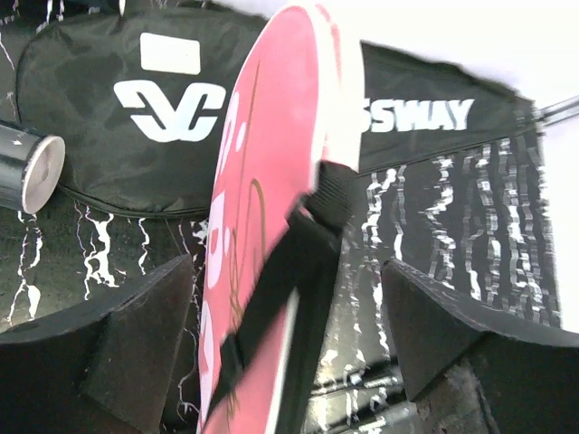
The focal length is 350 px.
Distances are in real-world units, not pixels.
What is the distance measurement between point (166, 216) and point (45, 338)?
0.31m

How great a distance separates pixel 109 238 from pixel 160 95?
0.518ft

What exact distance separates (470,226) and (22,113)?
57.7 cm

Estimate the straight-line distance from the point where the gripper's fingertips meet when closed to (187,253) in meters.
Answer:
0.24

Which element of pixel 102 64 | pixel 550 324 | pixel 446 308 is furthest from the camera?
pixel 550 324

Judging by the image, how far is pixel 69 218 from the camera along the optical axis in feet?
1.07

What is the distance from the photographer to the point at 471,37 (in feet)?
1.59

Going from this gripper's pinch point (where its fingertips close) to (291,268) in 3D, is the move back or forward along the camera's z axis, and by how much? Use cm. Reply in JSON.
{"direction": "back", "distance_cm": 3.7}

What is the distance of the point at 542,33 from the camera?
480 mm

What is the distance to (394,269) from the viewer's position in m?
0.13

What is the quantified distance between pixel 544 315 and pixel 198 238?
0.58m

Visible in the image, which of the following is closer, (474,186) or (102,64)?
(102,64)

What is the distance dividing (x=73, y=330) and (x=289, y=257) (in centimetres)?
6.1

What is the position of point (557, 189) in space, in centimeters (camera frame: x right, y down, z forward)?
(49.6, -5.8, 64.9)

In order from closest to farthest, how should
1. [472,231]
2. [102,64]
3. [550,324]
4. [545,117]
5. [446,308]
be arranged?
[446,308], [102,64], [472,231], [550,324], [545,117]

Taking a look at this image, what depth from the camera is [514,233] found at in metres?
0.58

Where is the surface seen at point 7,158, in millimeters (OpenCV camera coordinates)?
(-202, -44, 249)

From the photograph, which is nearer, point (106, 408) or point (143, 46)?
point (106, 408)

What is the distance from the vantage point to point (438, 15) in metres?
0.44

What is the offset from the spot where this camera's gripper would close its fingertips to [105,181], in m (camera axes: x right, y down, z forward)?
(-0.176, -0.057, 0.187)

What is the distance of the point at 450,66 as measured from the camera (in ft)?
1.80

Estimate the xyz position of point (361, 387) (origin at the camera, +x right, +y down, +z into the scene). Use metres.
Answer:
(0.085, 0.202, 0.424)

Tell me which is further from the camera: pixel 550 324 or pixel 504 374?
pixel 550 324

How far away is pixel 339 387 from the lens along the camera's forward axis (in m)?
0.41

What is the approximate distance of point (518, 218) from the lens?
59.0cm

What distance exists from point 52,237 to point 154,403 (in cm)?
27.7

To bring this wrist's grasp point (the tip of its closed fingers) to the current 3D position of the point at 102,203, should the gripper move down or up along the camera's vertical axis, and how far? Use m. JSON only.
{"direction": "up", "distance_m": 0.035}
